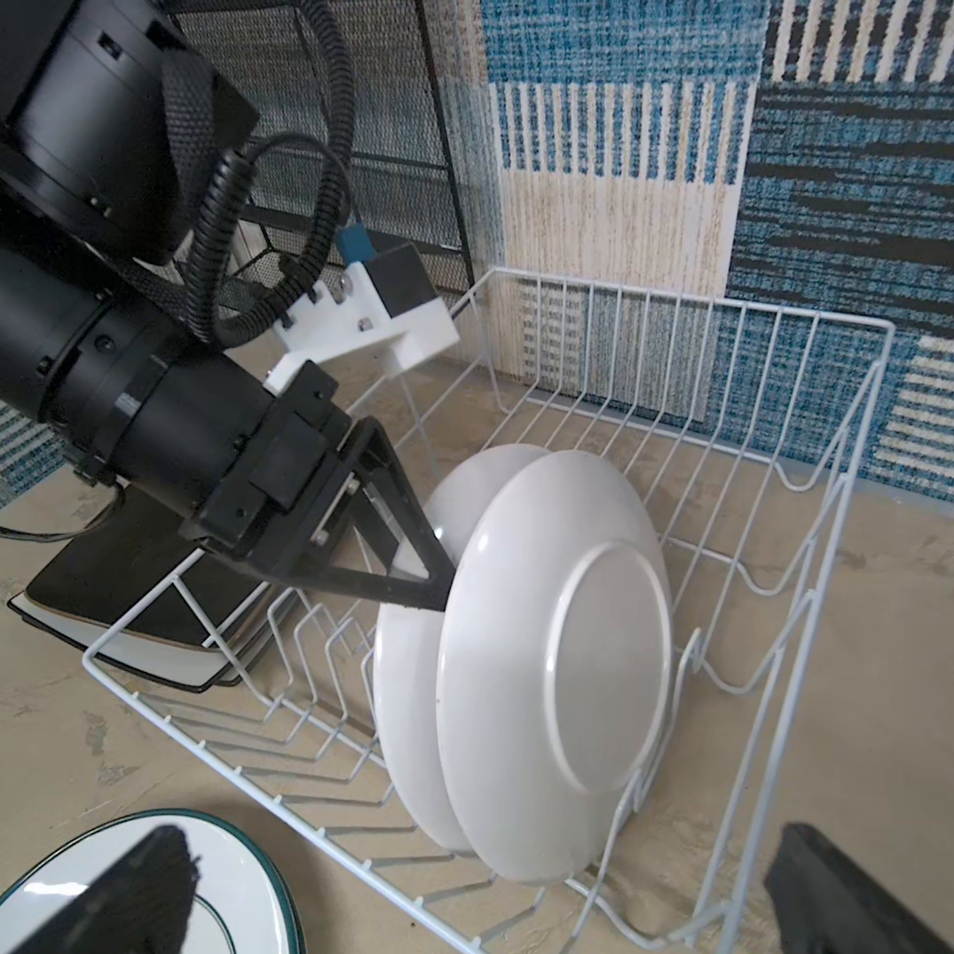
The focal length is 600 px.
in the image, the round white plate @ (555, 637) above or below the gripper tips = above
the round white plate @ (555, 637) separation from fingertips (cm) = 16.3
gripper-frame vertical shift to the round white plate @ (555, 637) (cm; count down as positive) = 6.6
